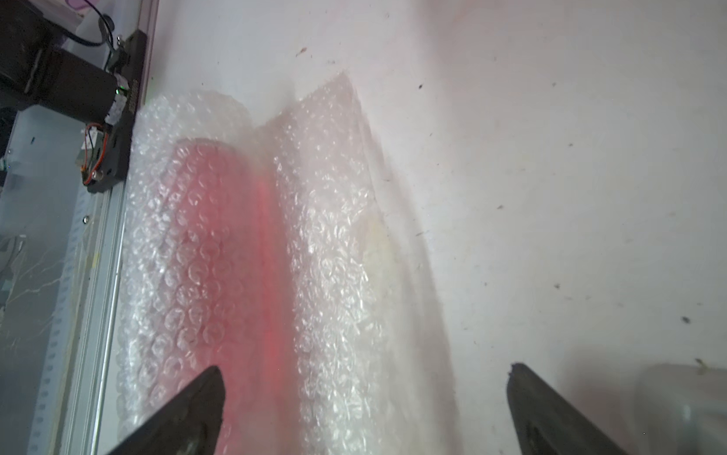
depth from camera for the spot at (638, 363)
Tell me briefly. From where the picture was taken, the spot at (638, 363) is about 10.3 cm away.
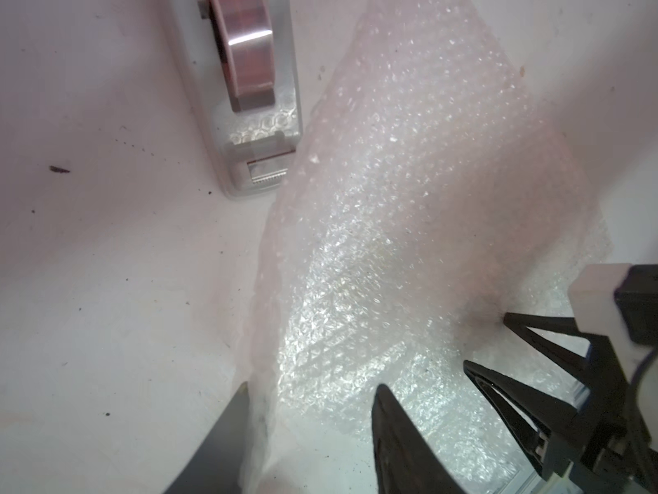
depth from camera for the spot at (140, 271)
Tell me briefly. From where the picture was taken, the spot at (140, 271) is about 15.3 cm away.
